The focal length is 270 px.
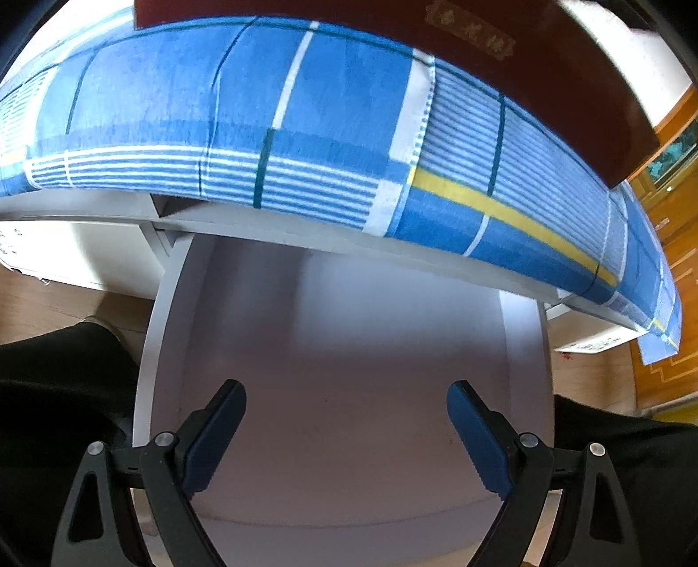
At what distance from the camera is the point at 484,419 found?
0.07 metres

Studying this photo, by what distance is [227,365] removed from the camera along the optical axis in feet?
0.81

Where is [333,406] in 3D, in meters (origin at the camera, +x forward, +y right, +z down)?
(0.261, -0.015, 0.125)

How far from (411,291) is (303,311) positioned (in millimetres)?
138

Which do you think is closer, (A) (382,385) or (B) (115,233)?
(B) (115,233)

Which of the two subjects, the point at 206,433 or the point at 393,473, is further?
the point at 393,473

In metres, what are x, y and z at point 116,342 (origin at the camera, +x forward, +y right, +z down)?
(0.260, -0.304, 0.070)

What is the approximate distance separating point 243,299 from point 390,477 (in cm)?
25.1

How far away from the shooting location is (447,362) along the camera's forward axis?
1.047 feet

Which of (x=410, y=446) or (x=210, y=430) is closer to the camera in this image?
(x=210, y=430)

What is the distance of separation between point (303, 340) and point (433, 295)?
0.587 feet

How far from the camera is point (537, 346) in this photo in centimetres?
31.3

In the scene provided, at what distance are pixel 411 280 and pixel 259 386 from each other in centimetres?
22.2

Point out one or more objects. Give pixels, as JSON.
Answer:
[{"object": "blue checked cloth", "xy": [329, 115]}, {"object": "table", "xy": [303, 236]}, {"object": "dark red box", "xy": [547, 74]}]

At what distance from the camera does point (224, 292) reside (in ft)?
0.90

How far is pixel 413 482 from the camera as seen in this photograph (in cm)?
24.3

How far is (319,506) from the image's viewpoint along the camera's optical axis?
21.0 centimetres

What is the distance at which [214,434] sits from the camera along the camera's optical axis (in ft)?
0.23
